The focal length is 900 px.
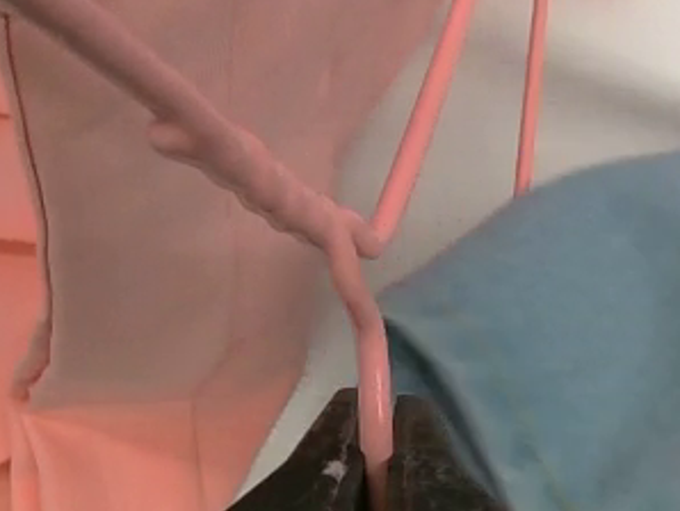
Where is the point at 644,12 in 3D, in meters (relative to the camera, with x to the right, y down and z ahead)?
(0.141, -0.112, 0.408)

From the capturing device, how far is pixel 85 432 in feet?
1.07

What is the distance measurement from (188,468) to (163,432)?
16mm

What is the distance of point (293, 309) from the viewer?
0.34 m

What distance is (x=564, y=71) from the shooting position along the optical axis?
397mm

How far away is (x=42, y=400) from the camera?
0.31 meters

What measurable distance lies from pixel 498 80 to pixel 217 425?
190 mm

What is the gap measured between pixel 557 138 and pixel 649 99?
0.160 feet

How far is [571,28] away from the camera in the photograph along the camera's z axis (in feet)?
1.32

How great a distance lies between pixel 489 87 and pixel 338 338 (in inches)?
5.10

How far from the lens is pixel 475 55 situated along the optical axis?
395 millimetres

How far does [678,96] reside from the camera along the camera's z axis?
1.309 ft

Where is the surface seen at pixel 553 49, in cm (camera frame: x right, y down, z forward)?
(9.6, -9.2, 39.9)

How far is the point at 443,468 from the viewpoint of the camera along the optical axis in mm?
104
